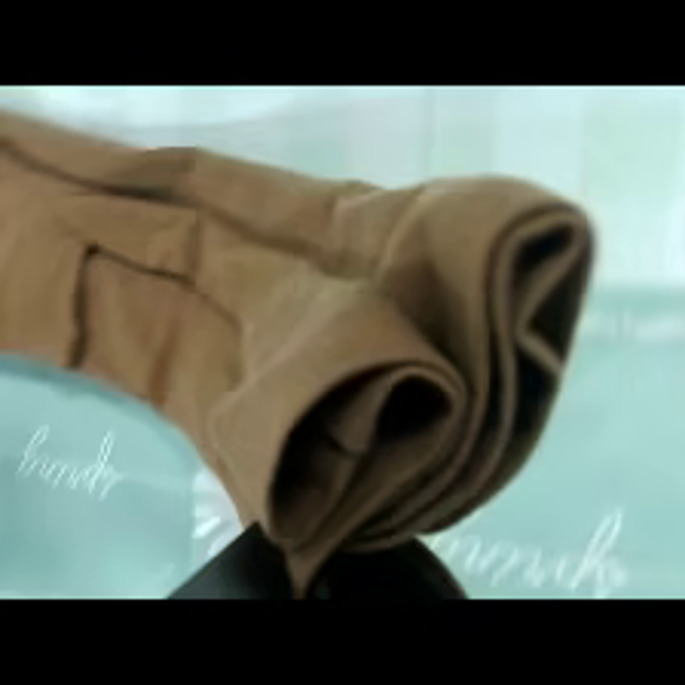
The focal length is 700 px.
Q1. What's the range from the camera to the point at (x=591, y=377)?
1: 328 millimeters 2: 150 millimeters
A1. 1

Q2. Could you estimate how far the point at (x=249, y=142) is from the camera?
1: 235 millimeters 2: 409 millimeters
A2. 2

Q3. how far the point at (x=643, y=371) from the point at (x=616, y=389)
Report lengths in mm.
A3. 14 millimeters.

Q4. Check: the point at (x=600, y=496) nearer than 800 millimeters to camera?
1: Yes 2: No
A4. 1

